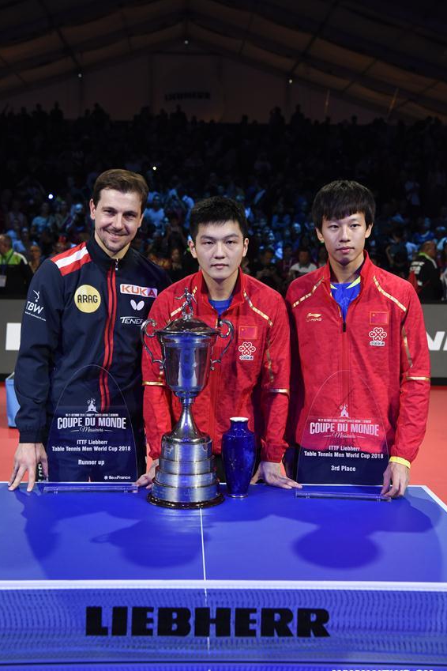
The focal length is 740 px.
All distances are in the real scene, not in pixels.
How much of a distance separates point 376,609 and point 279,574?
22cm

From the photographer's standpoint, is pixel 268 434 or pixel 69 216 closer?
pixel 268 434

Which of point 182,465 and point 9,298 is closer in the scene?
point 182,465

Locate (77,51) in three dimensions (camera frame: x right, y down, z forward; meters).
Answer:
(-3.59, -6.97, 18.14)

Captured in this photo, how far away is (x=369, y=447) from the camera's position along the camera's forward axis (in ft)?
7.83

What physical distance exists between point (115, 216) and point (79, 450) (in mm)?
808

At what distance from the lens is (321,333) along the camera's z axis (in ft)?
8.35

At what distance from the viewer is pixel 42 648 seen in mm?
1598

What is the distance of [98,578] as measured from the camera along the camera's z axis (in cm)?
161

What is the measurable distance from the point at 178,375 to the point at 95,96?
20172 millimetres

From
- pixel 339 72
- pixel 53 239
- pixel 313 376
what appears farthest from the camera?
pixel 339 72

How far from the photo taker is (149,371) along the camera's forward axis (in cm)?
243

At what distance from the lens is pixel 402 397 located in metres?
2.45

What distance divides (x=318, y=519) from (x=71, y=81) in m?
20.5

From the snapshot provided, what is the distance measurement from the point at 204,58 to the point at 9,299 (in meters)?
14.3

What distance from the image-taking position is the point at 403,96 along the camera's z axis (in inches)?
726

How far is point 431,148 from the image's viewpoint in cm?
1631

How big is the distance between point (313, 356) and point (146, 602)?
3.91ft

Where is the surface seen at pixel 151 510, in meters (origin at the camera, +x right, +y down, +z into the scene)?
(-0.20, 0.50, 2.07)

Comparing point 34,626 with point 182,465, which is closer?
point 34,626

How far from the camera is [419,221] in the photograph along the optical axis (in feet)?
43.4

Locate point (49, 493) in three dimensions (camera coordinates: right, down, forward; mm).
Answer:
(-535, 485, 2251)

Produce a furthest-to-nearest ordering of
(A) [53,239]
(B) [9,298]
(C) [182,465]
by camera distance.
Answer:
(A) [53,239] → (B) [9,298] → (C) [182,465]
